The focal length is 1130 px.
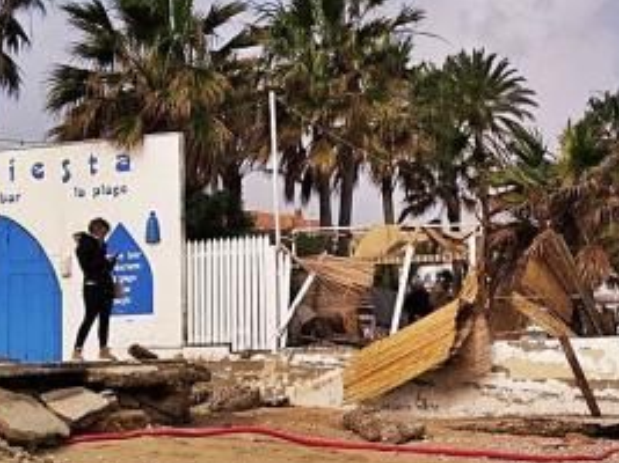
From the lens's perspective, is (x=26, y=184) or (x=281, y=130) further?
(x=281, y=130)

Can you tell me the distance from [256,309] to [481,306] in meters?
3.90

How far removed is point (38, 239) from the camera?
60.9 ft

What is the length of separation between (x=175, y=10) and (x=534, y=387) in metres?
13.4

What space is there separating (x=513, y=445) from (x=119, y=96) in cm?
1363

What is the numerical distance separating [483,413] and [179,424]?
3.71 metres

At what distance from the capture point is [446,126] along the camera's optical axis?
26.9 metres

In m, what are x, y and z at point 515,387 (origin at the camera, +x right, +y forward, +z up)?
(2.54, 13.68, -1.92)

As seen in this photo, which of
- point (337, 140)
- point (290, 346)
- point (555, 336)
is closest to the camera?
point (555, 336)

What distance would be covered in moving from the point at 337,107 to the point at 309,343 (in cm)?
1071

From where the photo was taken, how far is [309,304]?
17.3m

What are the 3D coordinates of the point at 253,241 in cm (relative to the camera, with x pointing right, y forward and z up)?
(-78, 1654, -15)

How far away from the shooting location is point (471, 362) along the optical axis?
1383 centimetres

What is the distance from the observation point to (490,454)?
11.2 meters

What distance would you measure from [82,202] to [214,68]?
24.6ft

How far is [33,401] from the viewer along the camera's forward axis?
10.7 metres

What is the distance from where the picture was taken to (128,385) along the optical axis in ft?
40.6

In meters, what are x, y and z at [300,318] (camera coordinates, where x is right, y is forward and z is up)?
(-0.12, 16.84, -1.29)

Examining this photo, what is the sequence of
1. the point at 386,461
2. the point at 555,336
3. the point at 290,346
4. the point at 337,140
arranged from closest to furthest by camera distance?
the point at 386,461
the point at 555,336
the point at 290,346
the point at 337,140

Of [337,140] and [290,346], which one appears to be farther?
[337,140]

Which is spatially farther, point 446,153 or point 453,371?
point 446,153

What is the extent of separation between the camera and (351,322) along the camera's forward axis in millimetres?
18260

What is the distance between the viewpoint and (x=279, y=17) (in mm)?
27317
